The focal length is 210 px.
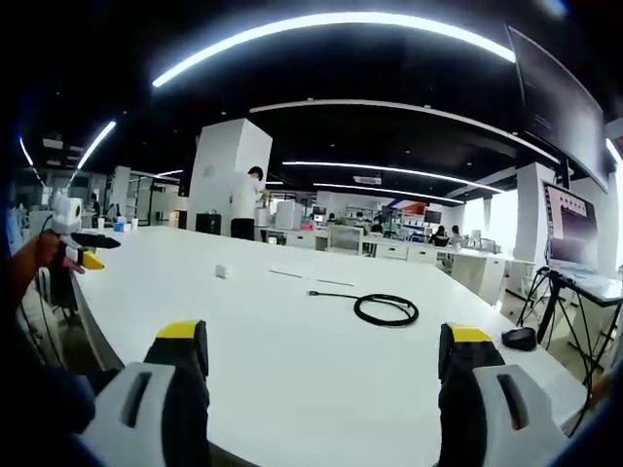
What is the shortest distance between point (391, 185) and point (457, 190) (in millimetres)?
2243

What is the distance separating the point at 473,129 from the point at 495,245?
2437 millimetres

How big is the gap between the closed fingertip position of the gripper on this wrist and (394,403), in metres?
0.16

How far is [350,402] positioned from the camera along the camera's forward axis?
6.92 inches

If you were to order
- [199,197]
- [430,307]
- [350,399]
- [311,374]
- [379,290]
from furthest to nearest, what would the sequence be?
1. [199,197]
2. [379,290]
3. [430,307]
4. [311,374]
5. [350,399]

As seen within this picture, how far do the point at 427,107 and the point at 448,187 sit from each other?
13.731 feet

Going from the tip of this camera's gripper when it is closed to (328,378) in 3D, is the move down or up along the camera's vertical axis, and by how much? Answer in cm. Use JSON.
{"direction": "down", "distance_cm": 12.2}

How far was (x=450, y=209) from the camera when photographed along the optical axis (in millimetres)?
5865

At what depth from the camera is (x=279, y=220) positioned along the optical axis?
2830 millimetres

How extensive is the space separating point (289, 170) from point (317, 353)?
5.99 metres

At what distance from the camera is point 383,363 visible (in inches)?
9.94

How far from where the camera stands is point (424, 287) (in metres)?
0.66

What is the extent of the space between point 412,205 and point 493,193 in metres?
2.78

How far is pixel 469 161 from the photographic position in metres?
3.52

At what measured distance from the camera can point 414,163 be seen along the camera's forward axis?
4461mm

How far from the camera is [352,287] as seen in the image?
0.61 metres

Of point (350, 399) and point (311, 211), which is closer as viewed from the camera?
point (350, 399)

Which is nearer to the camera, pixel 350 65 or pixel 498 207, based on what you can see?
pixel 350 65

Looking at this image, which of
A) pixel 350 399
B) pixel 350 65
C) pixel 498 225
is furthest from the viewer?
pixel 498 225

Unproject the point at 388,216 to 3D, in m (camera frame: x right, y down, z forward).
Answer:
(1.902, -0.630, 5.646)

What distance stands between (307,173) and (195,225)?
361.9 cm

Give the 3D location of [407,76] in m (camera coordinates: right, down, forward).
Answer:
(1.013, -1.927, 1.726)

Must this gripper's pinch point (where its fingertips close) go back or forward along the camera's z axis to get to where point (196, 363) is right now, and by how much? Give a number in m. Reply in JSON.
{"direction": "back", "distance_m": 0.063}

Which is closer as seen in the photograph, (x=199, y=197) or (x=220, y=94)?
(x=220, y=94)

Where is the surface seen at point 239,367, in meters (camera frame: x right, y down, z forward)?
(-0.105, 0.165, 0.213)

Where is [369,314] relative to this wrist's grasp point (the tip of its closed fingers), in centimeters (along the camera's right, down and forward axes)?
(9.4, 11.3, 29.9)

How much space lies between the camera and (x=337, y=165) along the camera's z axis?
515.8cm
